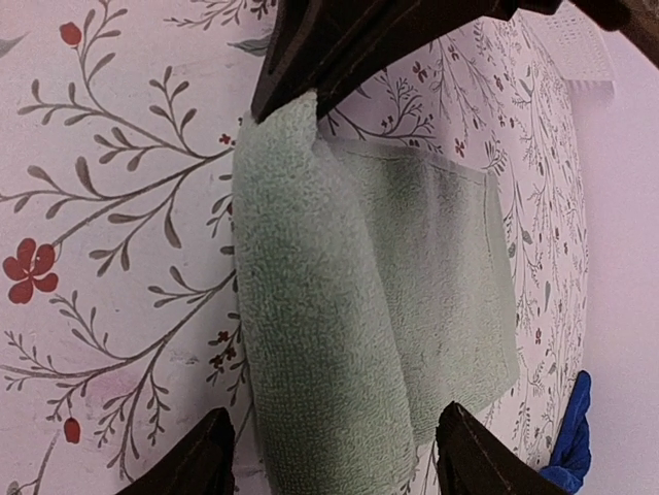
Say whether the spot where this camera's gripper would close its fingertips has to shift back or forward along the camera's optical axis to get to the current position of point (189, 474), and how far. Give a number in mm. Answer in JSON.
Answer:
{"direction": "back", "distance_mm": 31}

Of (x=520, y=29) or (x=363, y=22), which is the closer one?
(x=363, y=22)

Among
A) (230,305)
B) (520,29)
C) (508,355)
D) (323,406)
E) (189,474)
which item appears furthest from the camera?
(520,29)

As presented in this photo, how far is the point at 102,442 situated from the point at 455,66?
288 mm

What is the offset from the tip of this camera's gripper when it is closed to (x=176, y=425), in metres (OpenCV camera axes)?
(-0.051, 0.005, 0.001)

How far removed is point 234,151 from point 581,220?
512 millimetres

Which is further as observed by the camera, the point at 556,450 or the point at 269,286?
the point at 556,450

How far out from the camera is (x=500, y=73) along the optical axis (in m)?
0.28

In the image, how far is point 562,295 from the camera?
332 mm

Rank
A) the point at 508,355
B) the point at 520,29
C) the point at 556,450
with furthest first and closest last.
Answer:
the point at 520,29 → the point at 556,450 → the point at 508,355

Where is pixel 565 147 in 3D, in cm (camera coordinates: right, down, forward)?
(33.8, -14.0, 41.5)

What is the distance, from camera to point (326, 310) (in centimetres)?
8.9

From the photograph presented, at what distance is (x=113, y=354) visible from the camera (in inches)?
3.40

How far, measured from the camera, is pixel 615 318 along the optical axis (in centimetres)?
39.5

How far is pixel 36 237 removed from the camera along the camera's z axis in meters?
0.07

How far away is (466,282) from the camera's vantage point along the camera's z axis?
0.560 ft

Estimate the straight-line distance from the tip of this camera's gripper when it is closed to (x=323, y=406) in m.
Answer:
0.01

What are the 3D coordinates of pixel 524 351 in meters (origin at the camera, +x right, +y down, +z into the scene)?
(0.161, 0.088, 0.252)

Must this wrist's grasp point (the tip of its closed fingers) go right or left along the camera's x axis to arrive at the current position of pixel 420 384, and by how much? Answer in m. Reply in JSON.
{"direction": "right", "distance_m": 0.037}

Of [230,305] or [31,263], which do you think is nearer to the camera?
[31,263]

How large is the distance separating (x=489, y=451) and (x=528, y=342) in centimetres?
23.9

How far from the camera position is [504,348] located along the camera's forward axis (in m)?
0.19

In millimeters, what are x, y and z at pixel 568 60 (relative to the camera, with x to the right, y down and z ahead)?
(398, -309, 438)

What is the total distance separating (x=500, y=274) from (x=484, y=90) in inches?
6.18

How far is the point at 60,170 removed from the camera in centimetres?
8.0

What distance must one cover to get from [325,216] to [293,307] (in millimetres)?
25

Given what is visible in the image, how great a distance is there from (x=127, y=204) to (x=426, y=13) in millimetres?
101
